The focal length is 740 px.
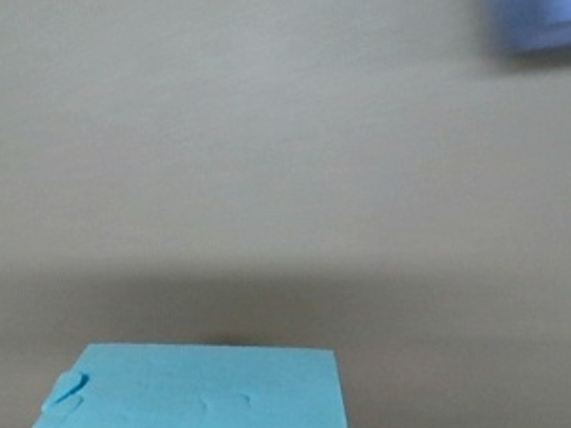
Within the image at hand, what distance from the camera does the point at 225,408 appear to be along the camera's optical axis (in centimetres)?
14.9

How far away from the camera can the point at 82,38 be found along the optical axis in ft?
0.852

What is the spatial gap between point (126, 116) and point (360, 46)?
87mm

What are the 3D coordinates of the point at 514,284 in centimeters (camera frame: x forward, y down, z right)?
(27.3, 2.6, 8.3)

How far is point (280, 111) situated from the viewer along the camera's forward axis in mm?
265

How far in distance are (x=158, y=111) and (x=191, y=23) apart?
33mm

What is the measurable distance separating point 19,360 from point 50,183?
6.7 centimetres

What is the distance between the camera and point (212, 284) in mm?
268

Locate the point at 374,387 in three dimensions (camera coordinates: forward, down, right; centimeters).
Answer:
(27.3, 6.4, 3.2)

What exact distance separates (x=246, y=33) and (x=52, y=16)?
0.069 m

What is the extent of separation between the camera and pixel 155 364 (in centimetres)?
17.2

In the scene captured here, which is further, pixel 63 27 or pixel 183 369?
pixel 63 27

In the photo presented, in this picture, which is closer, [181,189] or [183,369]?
[183,369]

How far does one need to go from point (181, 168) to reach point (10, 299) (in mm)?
79

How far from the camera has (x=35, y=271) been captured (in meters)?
0.264

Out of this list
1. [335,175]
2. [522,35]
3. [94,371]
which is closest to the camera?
[94,371]

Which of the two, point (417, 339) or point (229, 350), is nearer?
point (229, 350)

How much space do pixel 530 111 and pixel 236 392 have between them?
0.166 metres

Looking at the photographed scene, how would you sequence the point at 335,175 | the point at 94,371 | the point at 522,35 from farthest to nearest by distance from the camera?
the point at 335,175
the point at 522,35
the point at 94,371

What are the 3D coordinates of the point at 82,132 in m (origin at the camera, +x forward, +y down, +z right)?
(0.262, -0.029, -0.073)

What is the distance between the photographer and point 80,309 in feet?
0.872

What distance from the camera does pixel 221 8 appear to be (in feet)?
0.857

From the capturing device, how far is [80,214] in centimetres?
26.3
